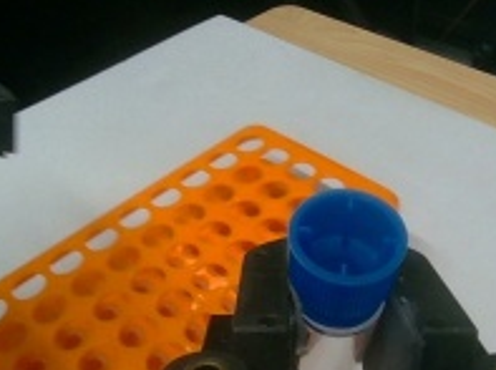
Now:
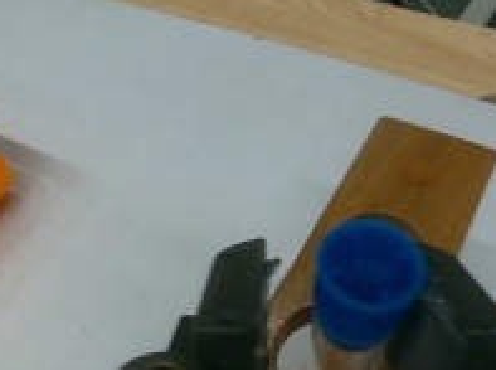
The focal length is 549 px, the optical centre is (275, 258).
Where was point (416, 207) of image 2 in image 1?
out of view
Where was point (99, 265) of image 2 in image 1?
hidden
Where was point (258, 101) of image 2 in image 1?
out of view
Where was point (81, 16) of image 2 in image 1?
[419, 117]
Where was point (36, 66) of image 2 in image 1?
[386, 154]
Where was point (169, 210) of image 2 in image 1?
out of view
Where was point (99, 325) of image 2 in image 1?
out of view
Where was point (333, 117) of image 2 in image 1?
out of view
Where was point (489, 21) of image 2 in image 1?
out of view
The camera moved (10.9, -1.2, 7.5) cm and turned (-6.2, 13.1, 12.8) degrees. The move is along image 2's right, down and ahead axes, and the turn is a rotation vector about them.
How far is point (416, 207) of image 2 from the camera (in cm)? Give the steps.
In image 1: out of view, so can't triangulate
Depth: about 13.8 cm
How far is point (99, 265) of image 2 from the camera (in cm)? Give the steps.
In image 1: hidden, so can't triangulate
Depth: about 23.9 cm
